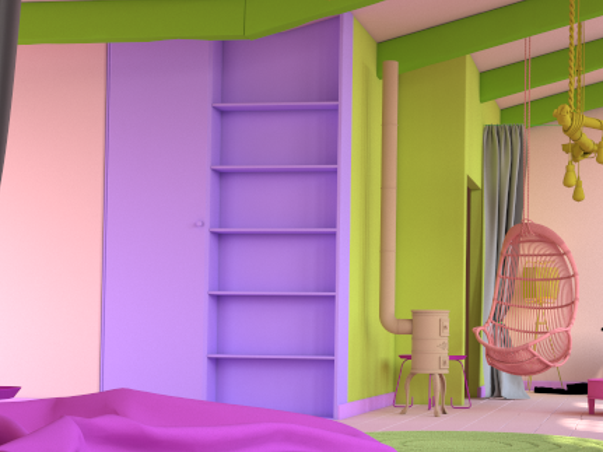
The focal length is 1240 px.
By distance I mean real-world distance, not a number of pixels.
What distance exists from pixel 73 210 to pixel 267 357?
6.22 ft

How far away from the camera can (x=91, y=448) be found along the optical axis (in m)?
2.23

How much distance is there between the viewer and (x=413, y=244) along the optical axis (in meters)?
11.2

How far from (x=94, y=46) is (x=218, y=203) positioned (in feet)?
5.00

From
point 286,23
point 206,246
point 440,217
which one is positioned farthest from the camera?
point 440,217

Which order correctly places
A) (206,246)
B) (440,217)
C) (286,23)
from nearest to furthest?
(286,23) < (206,246) < (440,217)

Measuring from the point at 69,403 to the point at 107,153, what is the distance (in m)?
6.89

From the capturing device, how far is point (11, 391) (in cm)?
395

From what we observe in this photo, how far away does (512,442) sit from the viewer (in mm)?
6601

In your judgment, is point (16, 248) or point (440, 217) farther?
point (440, 217)

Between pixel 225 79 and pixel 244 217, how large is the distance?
42.6 inches

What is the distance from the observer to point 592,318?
13.9 meters

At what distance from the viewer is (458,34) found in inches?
406

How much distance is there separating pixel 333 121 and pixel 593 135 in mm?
5563

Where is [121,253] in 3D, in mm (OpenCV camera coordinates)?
(-1347, 217, 9575)

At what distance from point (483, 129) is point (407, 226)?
6.22 feet

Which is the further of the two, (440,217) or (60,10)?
(440,217)

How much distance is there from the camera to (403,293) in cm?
1123

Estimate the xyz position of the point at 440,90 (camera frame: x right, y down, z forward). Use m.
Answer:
(1.26, -1.23, 11.30)

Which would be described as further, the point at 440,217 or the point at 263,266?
the point at 440,217

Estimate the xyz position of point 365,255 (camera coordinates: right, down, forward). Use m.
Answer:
(0.52, 0.24, 10.03)

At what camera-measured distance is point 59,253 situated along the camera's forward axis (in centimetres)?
973

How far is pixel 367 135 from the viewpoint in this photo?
33.1 feet
